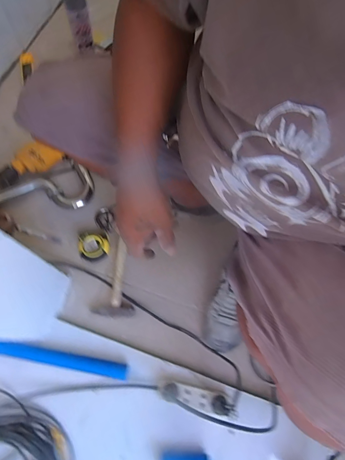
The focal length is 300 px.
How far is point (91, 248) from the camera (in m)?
0.721
